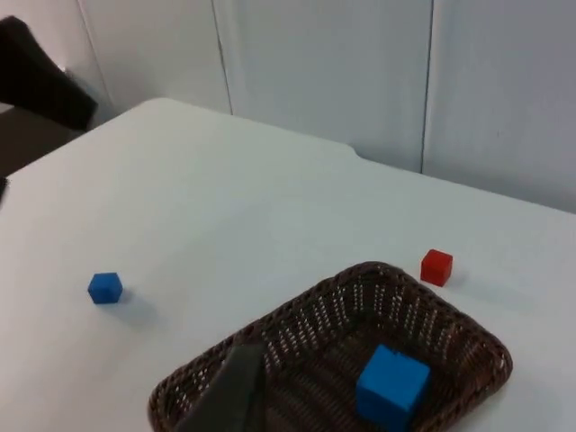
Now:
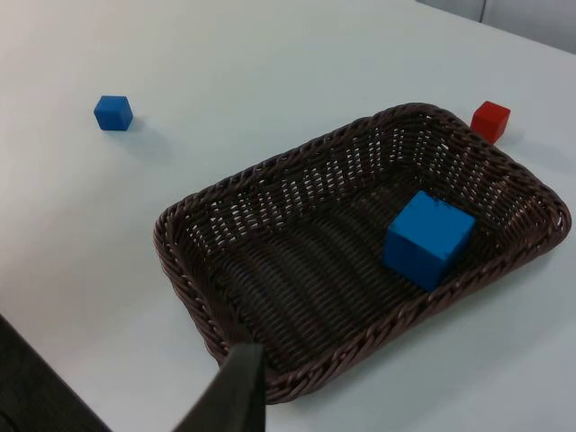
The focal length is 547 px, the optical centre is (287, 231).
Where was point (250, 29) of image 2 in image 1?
[223, 196]
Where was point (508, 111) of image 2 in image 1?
[450, 257]
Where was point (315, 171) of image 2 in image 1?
[288, 331]
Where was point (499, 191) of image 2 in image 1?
[449, 336]
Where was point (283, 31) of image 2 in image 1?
[253, 196]
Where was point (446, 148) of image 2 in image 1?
[400, 299]
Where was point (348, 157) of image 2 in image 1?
[316, 314]
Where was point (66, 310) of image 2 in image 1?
out of view
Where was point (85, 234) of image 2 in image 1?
[83, 409]
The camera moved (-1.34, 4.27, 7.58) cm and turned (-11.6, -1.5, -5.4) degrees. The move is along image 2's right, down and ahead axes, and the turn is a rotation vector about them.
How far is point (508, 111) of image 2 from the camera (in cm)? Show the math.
Match in image 1: (450, 257)
Lens distortion: small
With the camera's turn undone = (450, 257) rotated by (11.6, 1.5, 5.4) degrees = (469, 162)
Parallax in y = 162 - 111 = 51 px
Pixels from centre = 162 - 231 = -69 px
Depth = (focal length * move down - pixels from centre * move ahead) / parallax = (547 * 4.27 - (-69) * 7.58) / 51 = (2335.69 - (-523.02)) / 51 = 2858.71 / 51 = 56.1 cm
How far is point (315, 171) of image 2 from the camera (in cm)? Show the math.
Match in image 1: (288, 331)
Lens distortion: small
With the camera's turn undone = (288, 331) rotated by (11.6, 1.5, 5.4) degrees = (298, 220)
Parallax in y = 220 - 171 = 49 px
Pixels from centre = 220 - 231 = -11 px
Depth = (focal length * move down - pixels from centre * move ahead) / parallax = (547 * 4.27 - (-11) * 7.58) / 49 = (2335.69 - (-83.38)) / 49 = 2419.07 / 49 = 49.4 cm
